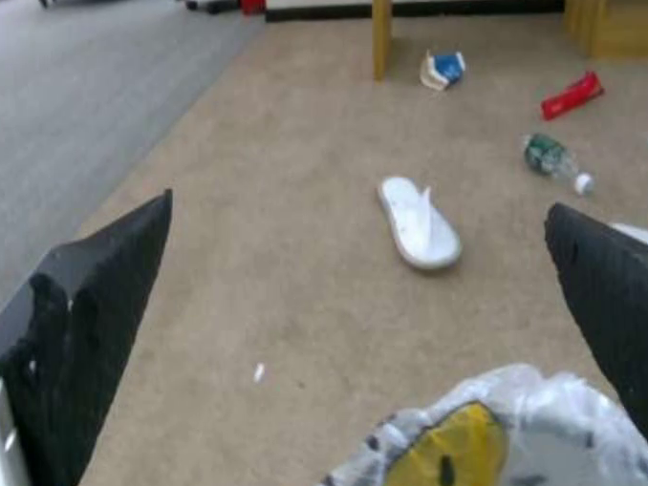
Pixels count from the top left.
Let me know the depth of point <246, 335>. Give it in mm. Estimated at 726 millimetres.
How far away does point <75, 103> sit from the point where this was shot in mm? Around 1567 millimetres.
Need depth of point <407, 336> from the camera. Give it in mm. Its depth is about 693 millimetres.
